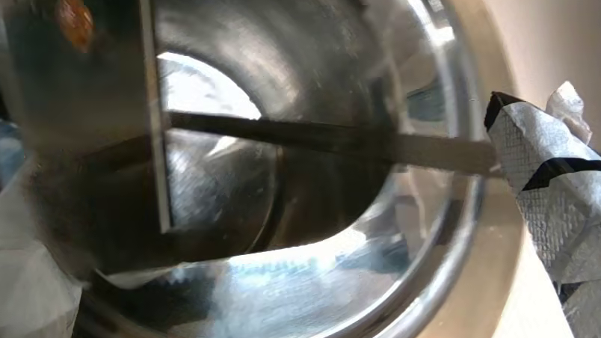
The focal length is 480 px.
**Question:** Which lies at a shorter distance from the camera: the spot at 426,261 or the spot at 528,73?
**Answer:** the spot at 426,261

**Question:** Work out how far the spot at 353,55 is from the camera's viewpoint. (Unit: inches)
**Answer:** roughly 8.9 inches

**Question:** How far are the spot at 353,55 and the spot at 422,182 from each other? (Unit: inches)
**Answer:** roughly 2.6 inches

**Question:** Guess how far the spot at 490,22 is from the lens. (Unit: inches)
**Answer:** roughly 10.6 inches

